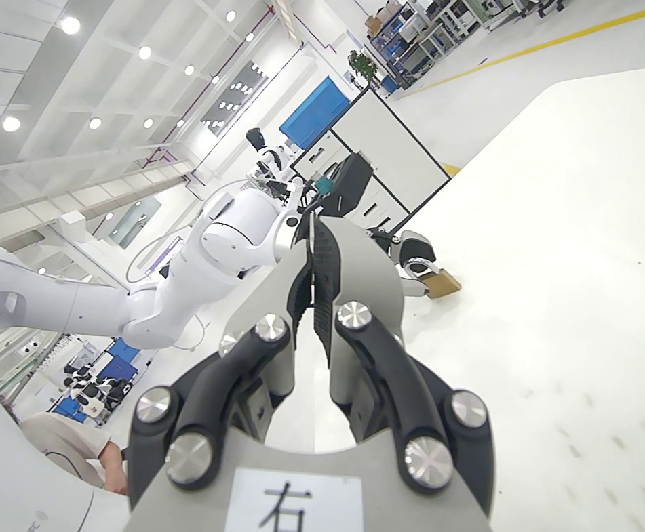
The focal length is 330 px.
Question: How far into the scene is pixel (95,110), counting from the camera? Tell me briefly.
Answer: Around 13.6 ft.

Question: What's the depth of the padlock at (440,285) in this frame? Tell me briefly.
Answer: Somewhere near 1.3 ft.

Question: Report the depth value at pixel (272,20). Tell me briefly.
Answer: Roughly 18.1 ft.

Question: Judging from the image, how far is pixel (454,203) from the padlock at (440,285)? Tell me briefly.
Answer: Somewhere around 0.6 ft.

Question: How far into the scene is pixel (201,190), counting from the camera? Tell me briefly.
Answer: I'd say 19.4 ft.

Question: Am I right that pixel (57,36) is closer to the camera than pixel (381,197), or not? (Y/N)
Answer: N

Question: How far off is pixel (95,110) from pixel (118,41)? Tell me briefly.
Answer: Looks like 3.5 ft.

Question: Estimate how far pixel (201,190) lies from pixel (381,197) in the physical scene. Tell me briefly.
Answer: 14.7 ft

